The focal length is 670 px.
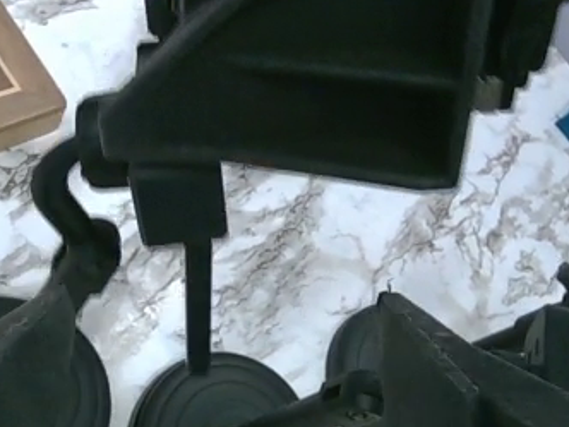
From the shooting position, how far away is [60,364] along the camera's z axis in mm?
140

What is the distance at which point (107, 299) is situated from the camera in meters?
0.389

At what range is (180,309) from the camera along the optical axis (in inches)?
16.08

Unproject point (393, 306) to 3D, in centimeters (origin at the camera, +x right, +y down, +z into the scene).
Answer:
(2.2, 1.9, 13.7)

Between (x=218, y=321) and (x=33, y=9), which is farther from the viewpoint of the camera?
(x=33, y=9)

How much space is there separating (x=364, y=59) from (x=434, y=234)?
1.371ft

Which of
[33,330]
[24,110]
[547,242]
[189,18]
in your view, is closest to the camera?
[33,330]

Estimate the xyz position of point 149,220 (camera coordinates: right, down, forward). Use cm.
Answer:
(-3.4, 0.2, 17.0)

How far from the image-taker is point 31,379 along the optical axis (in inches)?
4.74

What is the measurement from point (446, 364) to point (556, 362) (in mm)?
154

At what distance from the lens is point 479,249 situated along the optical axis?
1.841 feet

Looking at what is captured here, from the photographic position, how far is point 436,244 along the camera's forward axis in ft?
1.768

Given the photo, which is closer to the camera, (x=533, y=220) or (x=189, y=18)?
(x=189, y=18)

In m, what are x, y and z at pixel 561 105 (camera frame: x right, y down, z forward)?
(0.291, -0.113, 0.721)

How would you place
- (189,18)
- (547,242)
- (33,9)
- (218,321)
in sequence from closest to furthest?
(189,18) < (218,321) < (33,9) < (547,242)

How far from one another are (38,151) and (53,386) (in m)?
0.304

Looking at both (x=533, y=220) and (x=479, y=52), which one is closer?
(x=479, y=52)

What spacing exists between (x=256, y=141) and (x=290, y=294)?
12.10 inches

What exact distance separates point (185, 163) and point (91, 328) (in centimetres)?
24.4

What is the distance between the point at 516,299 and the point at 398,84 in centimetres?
45.8

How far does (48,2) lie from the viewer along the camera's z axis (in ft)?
1.524

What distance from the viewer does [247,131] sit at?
0.501 feet

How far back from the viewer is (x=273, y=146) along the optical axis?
0.503 ft
